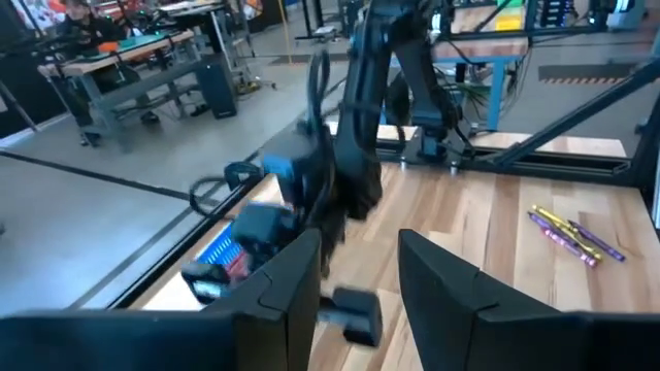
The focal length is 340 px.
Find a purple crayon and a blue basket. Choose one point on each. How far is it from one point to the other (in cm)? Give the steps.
Purple crayon: at (585, 233), depth ~ 50.9 cm
Blue basket: at (221, 253), depth ~ 55.8 cm
Difference in the image plane ~ 57.7 cm
Depth difference = 55.8 - 50.9 = 4.9 cm
Distance = sqrt(difference in the image plane**2 + depth difference**2) = sqrt(57.7**2 + 4.9**2) = 57.9 cm
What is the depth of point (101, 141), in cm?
364.1
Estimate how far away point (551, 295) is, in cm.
44.0
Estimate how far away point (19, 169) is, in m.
3.37
